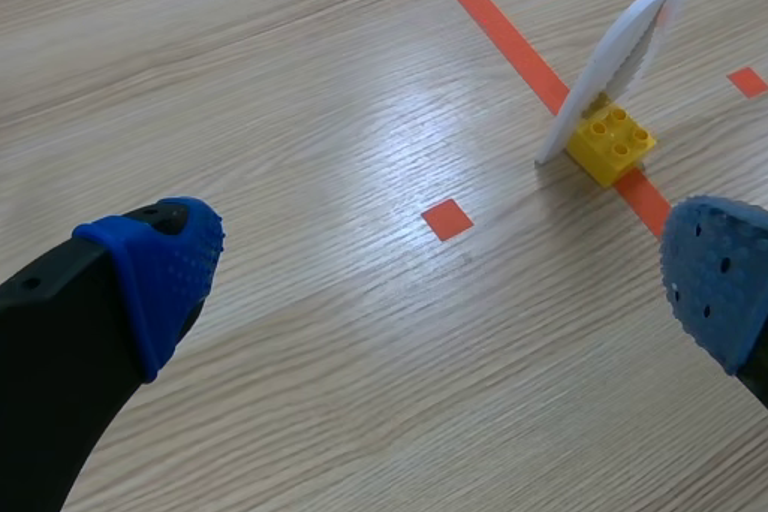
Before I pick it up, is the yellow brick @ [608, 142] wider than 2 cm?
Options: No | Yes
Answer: Yes
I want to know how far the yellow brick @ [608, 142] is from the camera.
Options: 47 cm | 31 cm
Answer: 31 cm
